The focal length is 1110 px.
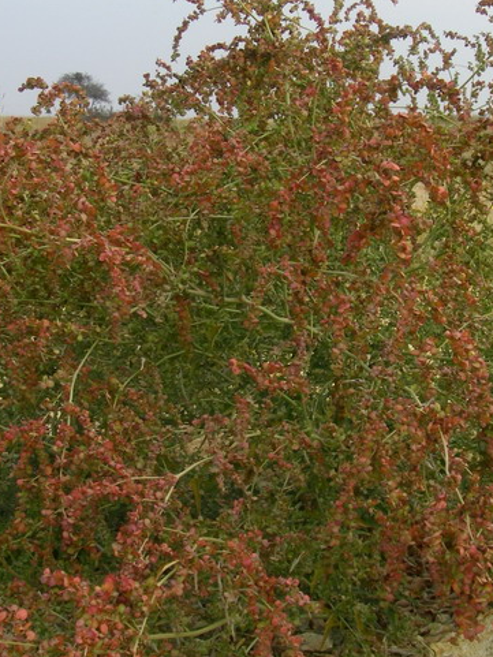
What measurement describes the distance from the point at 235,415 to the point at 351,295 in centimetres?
43

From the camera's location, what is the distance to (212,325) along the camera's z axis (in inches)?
123

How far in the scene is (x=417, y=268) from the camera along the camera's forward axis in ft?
11.3

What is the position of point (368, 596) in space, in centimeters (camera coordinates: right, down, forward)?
(35, 78, 325)

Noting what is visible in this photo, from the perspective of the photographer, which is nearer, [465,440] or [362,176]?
[362,176]

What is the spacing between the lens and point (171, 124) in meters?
3.74

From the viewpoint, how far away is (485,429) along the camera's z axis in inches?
122

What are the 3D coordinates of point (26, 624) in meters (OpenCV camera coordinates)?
(-0.51, 0.68, 2.61)

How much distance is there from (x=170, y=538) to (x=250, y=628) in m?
0.59

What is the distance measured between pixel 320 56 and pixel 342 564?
4.83 feet

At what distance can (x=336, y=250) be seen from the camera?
3.28 meters

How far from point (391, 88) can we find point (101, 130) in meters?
1.09

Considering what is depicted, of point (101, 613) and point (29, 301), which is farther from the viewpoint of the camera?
point (29, 301)

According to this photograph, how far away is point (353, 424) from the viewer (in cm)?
311

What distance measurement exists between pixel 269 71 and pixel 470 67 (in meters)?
0.76

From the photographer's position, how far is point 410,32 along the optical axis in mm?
3529

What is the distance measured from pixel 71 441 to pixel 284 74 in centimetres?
129

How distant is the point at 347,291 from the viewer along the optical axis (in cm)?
300

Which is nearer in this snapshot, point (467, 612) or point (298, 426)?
point (467, 612)

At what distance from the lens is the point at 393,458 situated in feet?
9.08

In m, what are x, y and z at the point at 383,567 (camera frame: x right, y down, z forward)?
(0.36, 0.63, 2.96)
